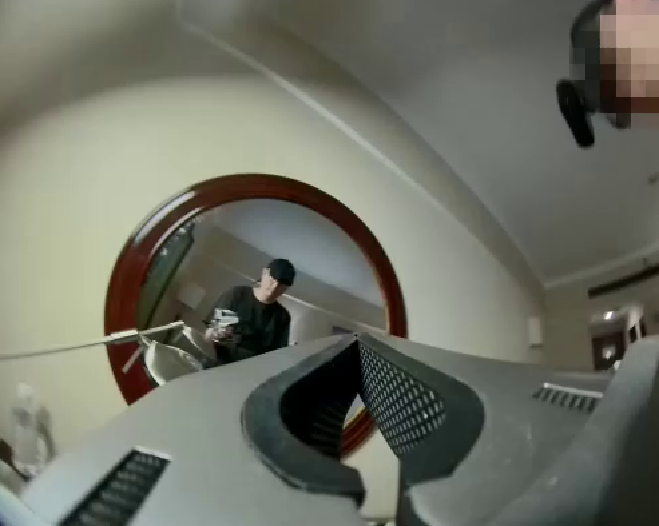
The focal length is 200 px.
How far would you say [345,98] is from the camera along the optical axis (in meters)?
0.87

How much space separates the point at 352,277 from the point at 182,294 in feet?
1.49

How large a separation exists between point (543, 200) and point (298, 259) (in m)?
2.12

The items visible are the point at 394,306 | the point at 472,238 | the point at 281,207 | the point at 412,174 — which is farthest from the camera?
the point at 472,238

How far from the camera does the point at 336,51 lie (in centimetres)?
82.8

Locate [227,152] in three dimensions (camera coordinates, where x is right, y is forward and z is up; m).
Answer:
(-0.315, 0.526, 0.318)

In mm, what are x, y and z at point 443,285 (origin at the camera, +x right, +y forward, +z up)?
(520, 853, -116)

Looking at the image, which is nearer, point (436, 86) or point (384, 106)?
point (436, 86)

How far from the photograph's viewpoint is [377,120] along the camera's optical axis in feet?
3.12

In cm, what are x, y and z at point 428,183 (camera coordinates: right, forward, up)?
(57.8, 103.0, 45.9)

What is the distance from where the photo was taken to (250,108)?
0.60m

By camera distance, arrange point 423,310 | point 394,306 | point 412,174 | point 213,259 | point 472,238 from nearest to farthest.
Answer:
point 213,259 → point 394,306 → point 423,310 → point 412,174 → point 472,238

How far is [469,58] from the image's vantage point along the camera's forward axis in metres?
0.61

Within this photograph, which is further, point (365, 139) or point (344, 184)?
point (365, 139)

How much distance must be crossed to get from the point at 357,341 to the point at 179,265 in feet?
1.56

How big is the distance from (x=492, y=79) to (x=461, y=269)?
1186 mm

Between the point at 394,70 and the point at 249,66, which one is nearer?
the point at 249,66

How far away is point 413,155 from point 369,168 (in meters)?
0.46

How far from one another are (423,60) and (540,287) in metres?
3.31

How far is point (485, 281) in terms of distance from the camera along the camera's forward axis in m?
1.10

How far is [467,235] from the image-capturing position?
1121mm

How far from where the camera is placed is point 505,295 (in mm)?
1238

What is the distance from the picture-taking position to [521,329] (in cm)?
129.6
